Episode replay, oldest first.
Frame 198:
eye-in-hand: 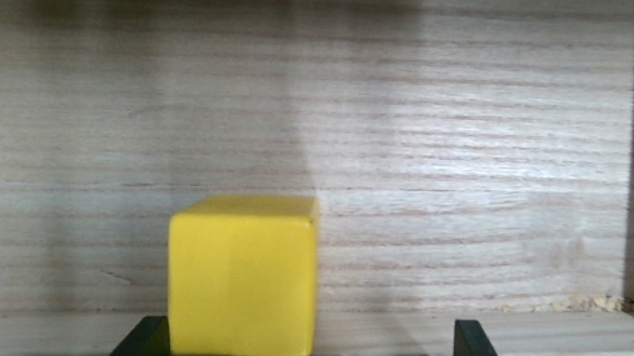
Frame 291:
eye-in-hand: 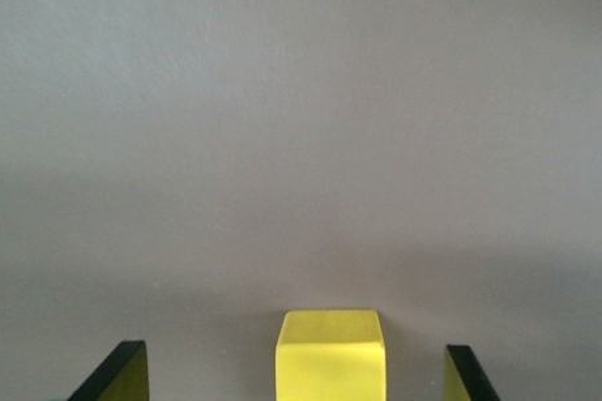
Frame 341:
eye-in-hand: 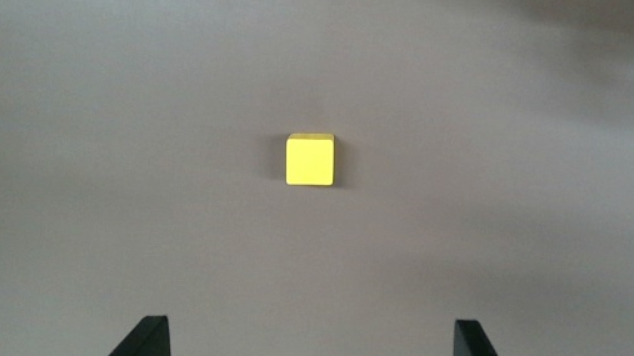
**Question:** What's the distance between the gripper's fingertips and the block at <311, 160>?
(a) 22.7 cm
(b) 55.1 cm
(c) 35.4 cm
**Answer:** c

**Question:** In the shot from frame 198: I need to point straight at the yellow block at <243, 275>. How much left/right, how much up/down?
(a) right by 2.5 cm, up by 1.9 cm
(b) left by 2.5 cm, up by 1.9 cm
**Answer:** b

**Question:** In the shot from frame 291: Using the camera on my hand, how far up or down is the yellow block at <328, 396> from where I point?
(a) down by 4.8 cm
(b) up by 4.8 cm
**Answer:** a

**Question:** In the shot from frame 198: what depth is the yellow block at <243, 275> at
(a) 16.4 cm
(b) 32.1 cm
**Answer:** a

